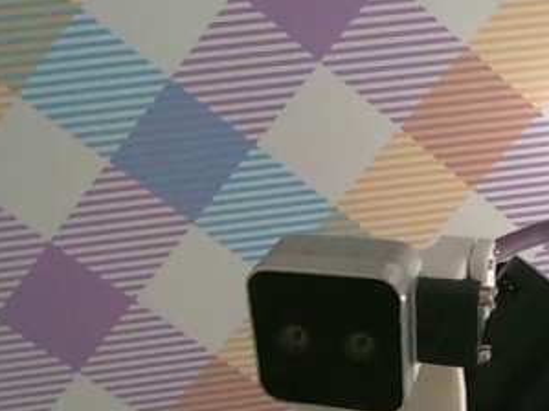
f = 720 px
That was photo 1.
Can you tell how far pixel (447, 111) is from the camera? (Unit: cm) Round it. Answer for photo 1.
62

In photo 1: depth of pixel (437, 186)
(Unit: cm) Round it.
63

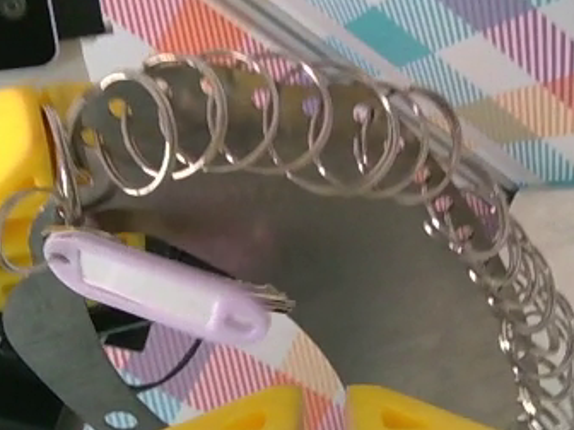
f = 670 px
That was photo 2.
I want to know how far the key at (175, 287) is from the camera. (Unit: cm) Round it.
13

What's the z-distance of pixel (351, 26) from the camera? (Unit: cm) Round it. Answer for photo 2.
79

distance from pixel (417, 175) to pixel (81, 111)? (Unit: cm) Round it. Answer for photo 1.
29

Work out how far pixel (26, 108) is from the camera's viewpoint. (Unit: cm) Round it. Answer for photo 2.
13

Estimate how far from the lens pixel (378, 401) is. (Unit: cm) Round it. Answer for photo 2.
8

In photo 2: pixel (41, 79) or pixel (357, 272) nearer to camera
pixel (357, 272)

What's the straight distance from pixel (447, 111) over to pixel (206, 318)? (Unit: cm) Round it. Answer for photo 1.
28

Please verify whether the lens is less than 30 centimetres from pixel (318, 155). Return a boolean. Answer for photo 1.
False

